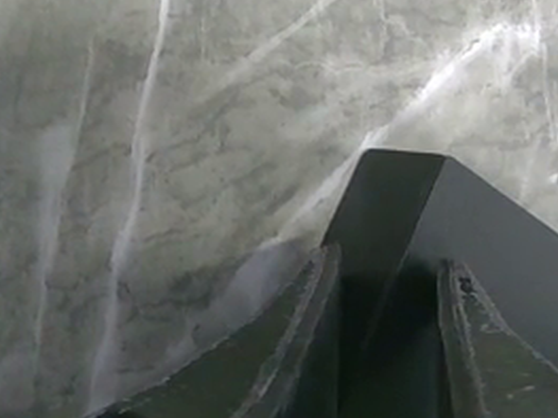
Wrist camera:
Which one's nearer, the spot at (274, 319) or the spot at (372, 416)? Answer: spot at (274, 319)
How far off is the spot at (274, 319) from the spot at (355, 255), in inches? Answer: 1.8
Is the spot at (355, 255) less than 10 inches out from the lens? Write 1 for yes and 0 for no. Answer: 1
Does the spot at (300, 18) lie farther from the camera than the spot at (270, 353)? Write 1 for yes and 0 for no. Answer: 1
